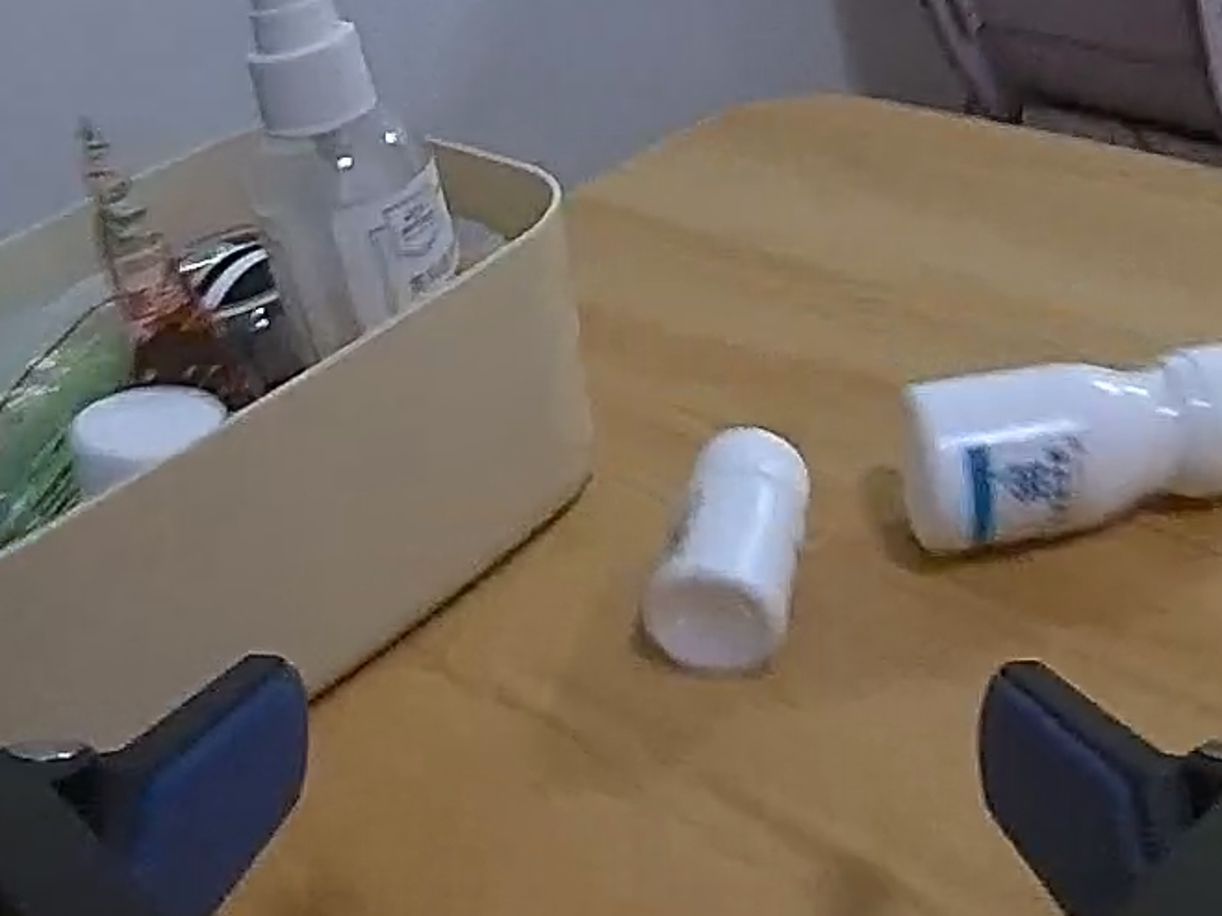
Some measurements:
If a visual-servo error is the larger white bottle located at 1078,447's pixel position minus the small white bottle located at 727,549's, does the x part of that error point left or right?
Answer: right
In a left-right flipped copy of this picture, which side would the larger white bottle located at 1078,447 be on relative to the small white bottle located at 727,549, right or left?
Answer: left
